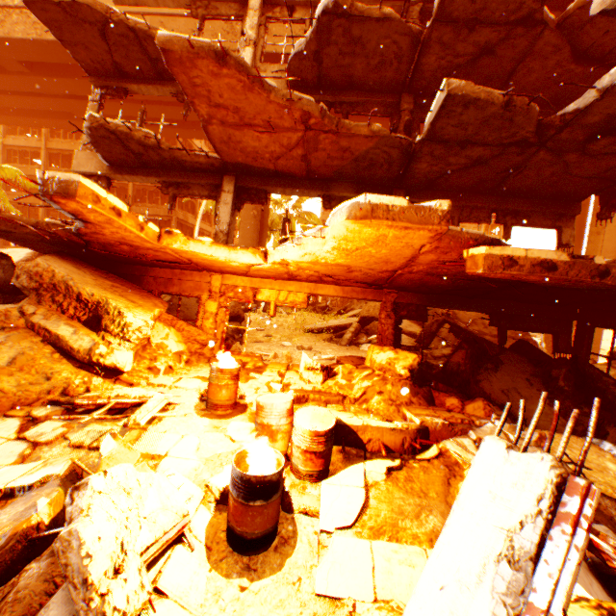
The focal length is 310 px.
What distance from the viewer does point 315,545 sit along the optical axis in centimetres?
318

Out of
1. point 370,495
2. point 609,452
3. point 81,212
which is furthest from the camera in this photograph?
point 609,452

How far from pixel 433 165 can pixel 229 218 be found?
566cm

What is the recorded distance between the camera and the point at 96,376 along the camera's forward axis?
6117 mm

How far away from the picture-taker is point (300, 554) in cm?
307

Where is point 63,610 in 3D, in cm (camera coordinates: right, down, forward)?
(-163, 201, 205)

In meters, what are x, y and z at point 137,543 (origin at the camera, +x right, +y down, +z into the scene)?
(-1.30, 1.79, 2.35)

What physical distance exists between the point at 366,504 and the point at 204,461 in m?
2.18

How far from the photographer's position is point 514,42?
734cm

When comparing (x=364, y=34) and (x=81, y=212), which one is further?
(x=364, y=34)

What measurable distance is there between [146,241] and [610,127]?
365 inches

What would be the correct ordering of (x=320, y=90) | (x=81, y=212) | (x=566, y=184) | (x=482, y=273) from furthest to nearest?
1. (x=320, y=90)
2. (x=566, y=184)
3. (x=81, y=212)
4. (x=482, y=273)

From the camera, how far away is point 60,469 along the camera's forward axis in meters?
3.28

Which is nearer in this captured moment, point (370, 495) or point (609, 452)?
point (370, 495)

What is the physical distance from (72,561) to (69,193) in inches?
171

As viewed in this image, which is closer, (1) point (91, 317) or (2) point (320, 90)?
(1) point (91, 317)

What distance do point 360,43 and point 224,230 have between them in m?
5.93

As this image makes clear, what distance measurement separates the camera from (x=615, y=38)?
276 inches

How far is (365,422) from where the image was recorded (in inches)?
178

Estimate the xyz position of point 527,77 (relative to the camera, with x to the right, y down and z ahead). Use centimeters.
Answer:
(582, -610, 815)

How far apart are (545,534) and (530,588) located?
19 centimetres

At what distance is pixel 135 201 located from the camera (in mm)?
33344

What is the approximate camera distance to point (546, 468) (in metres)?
1.30
